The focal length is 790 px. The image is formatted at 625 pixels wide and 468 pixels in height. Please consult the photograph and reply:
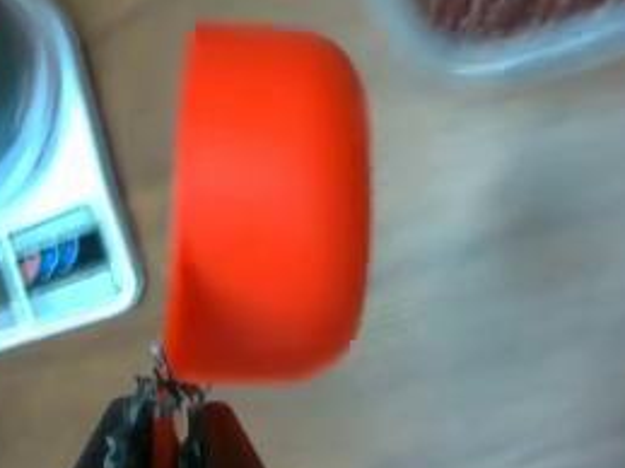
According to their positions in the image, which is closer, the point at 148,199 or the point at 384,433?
the point at 384,433

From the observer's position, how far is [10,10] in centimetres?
40.0

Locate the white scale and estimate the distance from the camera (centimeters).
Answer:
(27,271), 43.7 centimeters

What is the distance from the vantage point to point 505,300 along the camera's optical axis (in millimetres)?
372

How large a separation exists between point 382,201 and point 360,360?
7.7 centimetres

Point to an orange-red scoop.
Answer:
[264, 201]

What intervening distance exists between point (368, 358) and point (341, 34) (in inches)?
6.27

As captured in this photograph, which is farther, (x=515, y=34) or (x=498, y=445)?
(x=498, y=445)

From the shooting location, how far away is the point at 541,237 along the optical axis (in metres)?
0.366

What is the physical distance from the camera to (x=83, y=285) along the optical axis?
42.7 centimetres

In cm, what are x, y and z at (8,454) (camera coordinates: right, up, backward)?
(-18.4, -13.4, -46.6)

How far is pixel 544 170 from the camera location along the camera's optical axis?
0.364 metres

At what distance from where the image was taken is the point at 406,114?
0.384m

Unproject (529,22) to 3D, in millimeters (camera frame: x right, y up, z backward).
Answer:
(85, 84, -319)

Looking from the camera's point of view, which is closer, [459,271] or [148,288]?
[459,271]

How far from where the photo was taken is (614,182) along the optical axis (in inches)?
14.01

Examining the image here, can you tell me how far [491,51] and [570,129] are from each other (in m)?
0.079

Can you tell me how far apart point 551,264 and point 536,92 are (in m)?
0.076

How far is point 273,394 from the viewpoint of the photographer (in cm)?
40.9
